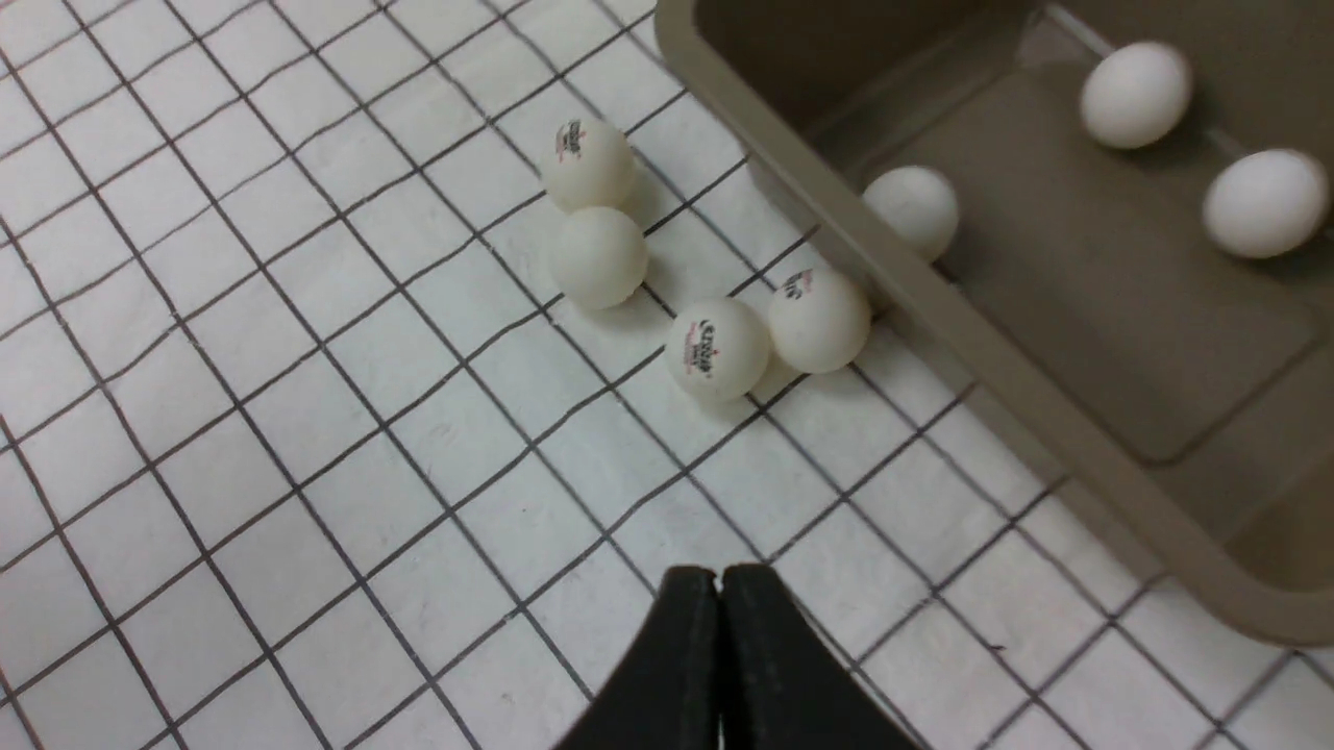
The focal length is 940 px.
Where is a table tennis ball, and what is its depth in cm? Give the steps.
Pixel: (817, 308)
Edges: (820, 269), (820, 372)
Span in pixels = 372 - 269 = 103 px
Actual span: about 3.9 cm
Depth = focal length * actual span / span in pixels = 940 * 3.9 / 103 = 35.6 cm
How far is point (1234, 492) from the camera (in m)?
0.353
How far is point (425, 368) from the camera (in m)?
0.391
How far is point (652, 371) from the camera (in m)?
0.386
